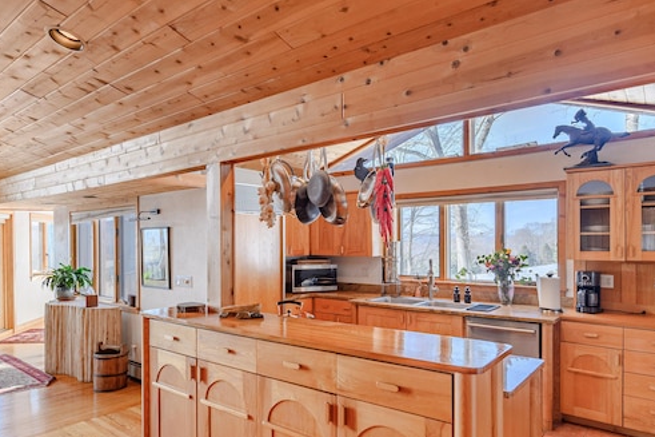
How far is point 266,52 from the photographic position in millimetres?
2119

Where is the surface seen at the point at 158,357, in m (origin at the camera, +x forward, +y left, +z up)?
(2.71, 1.10, -0.90)

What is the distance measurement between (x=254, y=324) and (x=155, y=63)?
1.50 m

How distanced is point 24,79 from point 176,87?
894mm

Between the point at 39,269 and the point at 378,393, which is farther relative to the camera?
the point at 39,269

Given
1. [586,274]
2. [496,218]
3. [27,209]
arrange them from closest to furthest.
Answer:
1. [586,274]
2. [496,218]
3. [27,209]

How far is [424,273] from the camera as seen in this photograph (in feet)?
16.5

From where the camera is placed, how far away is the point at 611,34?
5.10 feet

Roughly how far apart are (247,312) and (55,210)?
556cm

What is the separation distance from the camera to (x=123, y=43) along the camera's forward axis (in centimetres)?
207

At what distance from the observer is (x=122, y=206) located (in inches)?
218

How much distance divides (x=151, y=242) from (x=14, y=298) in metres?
4.59

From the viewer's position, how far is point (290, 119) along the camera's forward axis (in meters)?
2.55

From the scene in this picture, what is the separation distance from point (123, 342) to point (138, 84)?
375 cm

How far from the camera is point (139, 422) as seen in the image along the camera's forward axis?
12.0 feet

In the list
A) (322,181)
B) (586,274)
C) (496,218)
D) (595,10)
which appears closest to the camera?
(595,10)

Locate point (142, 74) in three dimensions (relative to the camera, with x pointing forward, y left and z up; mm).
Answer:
(2398, 1030, 796)

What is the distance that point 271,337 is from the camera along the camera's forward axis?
209 cm

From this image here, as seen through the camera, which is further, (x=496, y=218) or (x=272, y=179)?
(x=496, y=218)

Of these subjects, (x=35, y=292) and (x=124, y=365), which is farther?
(x=35, y=292)

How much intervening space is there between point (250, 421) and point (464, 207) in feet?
11.3

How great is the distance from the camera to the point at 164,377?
2.66 metres

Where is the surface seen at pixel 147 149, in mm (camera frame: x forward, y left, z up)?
(3515, 1479, 565)
